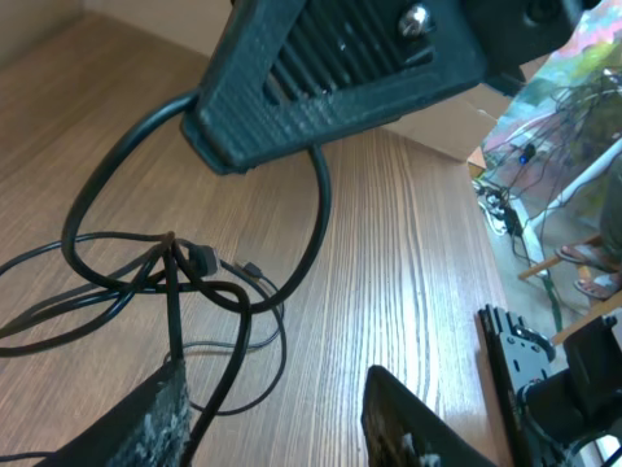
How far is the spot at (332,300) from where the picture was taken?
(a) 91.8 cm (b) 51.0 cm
b
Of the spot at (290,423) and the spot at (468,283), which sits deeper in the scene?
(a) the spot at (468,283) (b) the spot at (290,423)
a
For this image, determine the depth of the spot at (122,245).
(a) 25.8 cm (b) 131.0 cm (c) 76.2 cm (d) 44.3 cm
d
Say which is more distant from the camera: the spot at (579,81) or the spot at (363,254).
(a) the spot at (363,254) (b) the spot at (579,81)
b
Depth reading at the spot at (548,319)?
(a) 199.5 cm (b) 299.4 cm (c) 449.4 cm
a
